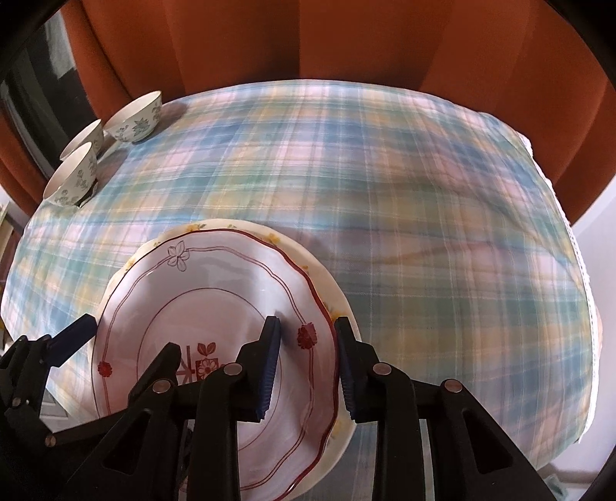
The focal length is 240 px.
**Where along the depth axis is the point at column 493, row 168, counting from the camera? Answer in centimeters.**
~25.3 centimeters

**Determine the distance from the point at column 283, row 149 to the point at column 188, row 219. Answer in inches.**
~5.5 inches

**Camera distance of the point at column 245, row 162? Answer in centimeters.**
~25.8 centimeters

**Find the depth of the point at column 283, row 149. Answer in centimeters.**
~26.5 centimeters

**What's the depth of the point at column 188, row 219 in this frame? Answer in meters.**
~0.222 meters

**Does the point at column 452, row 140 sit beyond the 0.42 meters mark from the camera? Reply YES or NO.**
NO

